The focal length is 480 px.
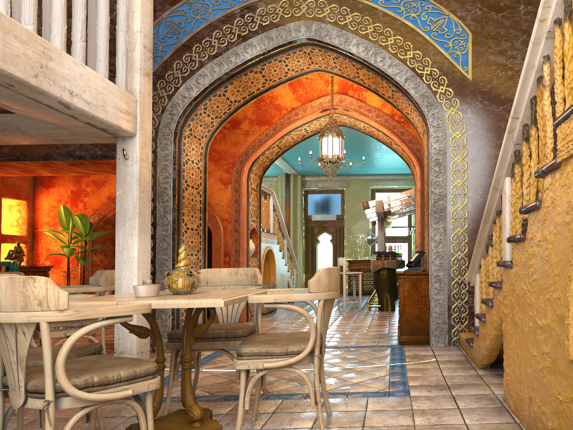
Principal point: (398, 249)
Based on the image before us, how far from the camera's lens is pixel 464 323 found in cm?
676

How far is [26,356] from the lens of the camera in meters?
2.25

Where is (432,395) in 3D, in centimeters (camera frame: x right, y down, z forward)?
(30, 130, 426)

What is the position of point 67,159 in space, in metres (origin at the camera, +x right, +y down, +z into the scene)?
(-4.73, -1.27, 6.73)

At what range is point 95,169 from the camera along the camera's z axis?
7372 millimetres

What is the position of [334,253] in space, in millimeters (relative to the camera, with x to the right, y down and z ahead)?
(-2525, 178, 17964)

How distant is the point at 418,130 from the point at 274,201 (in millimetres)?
6135

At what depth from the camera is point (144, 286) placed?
308 centimetres

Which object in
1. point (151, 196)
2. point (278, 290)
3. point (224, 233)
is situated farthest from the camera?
point (224, 233)

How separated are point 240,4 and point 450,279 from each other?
196 inches

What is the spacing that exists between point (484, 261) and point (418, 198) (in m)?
4.79

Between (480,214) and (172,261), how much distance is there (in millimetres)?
4399

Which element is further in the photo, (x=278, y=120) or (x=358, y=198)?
(x=358, y=198)

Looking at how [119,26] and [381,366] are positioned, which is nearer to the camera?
[119,26]

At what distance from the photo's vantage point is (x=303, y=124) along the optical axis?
10.1 m

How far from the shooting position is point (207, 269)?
4424 mm

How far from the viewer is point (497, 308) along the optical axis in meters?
4.29

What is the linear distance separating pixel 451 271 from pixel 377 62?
3137mm

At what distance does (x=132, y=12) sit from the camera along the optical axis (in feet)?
15.3

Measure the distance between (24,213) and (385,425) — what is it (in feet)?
32.9

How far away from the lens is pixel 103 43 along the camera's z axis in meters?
4.17

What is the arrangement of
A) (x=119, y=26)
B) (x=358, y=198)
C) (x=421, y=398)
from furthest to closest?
(x=358, y=198) → (x=119, y=26) → (x=421, y=398)

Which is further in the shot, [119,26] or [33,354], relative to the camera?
[119,26]
